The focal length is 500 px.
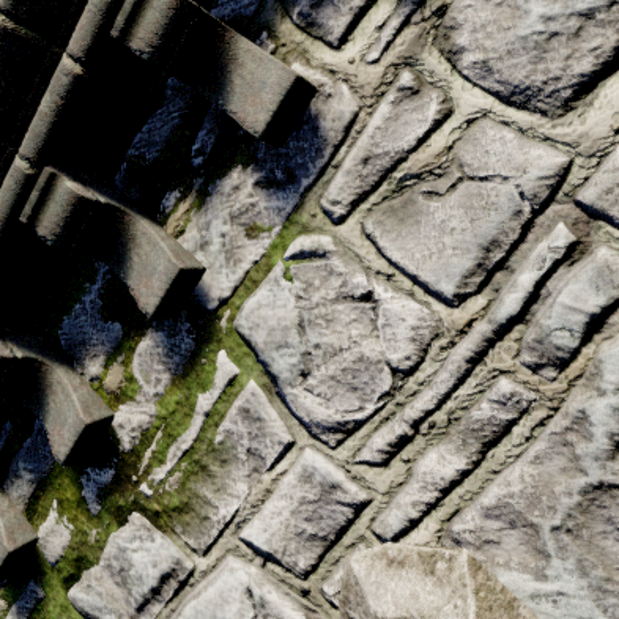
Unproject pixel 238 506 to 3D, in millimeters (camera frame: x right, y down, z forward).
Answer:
(-340, 929, 2537)

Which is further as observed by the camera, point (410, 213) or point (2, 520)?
point (2, 520)

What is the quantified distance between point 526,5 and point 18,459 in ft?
11.7

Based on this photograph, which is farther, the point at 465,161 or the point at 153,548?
the point at 153,548

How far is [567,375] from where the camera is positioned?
187 cm

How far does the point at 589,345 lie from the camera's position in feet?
6.01

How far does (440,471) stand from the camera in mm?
2111

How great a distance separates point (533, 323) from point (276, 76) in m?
1.43

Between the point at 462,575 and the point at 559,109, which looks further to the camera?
the point at 462,575

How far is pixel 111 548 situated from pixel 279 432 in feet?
4.27

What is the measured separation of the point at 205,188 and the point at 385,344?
1146 millimetres

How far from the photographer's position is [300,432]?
92.8 inches

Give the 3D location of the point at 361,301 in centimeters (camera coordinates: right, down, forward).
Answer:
(22, -4, 217)

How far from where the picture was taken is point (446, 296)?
6.61 feet

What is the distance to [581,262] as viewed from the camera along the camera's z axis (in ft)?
5.92

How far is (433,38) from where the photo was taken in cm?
192

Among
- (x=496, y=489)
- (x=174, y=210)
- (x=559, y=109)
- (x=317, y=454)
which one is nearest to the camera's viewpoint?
(x=559, y=109)

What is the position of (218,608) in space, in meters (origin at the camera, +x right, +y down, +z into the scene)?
(-0.45, 1.45, 2.65)

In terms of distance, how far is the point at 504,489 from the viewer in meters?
2.01

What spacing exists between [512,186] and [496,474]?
111 centimetres

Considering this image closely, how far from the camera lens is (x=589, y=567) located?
192 cm

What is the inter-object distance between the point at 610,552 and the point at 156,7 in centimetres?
276

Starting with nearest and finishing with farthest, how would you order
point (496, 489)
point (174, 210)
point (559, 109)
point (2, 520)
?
point (559, 109) → point (496, 489) → point (174, 210) → point (2, 520)
